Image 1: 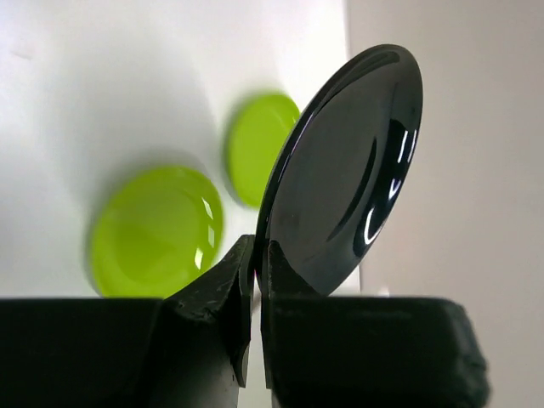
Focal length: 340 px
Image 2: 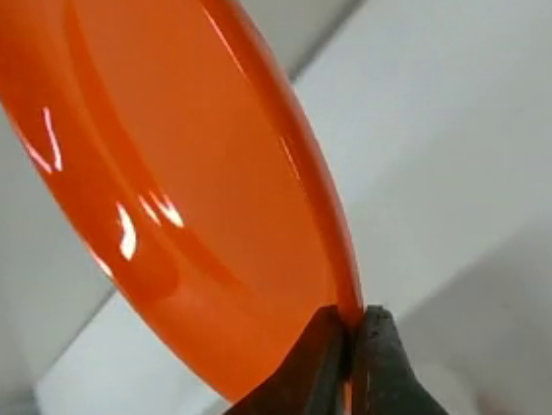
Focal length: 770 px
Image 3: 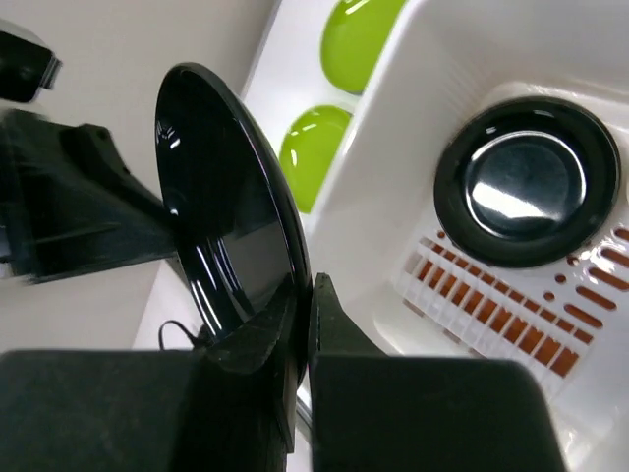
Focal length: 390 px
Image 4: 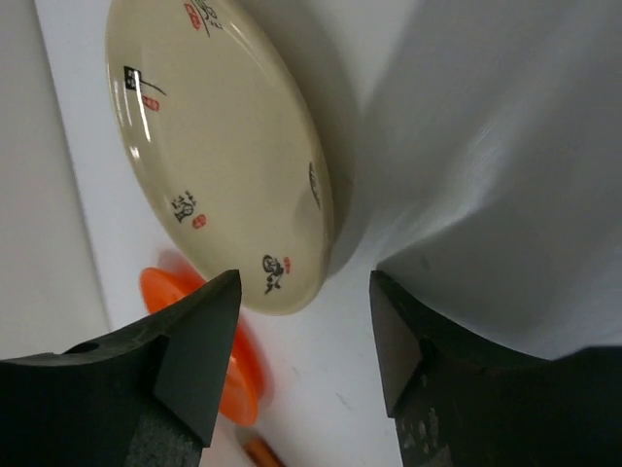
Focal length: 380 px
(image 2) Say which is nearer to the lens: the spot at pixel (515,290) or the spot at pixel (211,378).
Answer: The spot at pixel (211,378)
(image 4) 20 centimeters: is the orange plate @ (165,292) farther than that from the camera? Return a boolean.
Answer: True
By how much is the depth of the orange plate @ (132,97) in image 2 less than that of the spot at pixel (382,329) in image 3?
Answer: 23.4 centimeters
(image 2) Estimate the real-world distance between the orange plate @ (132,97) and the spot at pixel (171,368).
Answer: 60.2 centimeters
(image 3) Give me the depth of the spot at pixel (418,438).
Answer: 2.9 centimeters
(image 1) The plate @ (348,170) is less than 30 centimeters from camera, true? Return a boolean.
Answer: True
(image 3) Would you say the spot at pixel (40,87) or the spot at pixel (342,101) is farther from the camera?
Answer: The spot at pixel (342,101)
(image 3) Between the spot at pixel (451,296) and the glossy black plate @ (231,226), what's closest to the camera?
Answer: The glossy black plate @ (231,226)
